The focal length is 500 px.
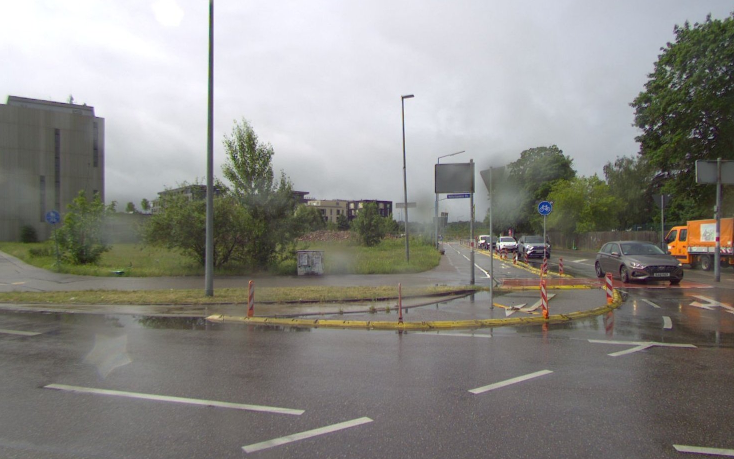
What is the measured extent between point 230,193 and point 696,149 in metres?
39.2

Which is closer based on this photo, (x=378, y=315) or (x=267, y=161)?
(x=378, y=315)

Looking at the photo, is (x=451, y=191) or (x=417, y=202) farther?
(x=417, y=202)

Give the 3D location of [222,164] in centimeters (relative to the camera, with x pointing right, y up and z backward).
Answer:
(-624, 270, -2116)

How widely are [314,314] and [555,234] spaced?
6246 centimetres

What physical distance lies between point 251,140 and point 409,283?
8942mm

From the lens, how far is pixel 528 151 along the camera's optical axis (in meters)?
80.6

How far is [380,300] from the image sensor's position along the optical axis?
12.7 meters

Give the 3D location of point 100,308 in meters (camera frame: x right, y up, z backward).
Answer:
(-6.03, -1.72, -11.02)

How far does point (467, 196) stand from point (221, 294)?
9923 mm

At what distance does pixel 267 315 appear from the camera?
34.0 feet

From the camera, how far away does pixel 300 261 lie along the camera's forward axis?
20.6m

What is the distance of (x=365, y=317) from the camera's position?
33.4 ft

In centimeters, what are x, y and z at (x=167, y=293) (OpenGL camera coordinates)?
(-602, -184, -1470)

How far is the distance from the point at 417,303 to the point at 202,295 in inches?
223

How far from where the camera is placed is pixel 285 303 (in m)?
12.0

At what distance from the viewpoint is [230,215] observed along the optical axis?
21704mm

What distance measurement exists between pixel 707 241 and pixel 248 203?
874 inches

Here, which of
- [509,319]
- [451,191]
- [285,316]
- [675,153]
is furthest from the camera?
[675,153]

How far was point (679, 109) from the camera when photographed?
40.7 meters

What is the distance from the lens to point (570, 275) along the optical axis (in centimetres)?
2065

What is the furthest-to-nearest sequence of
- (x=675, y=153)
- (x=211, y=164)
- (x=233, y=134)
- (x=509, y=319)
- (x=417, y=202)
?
(x=675, y=153) > (x=417, y=202) > (x=233, y=134) > (x=211, y=164) > (x=509, y=319)

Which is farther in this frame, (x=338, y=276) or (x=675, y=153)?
(x=675, y=153)
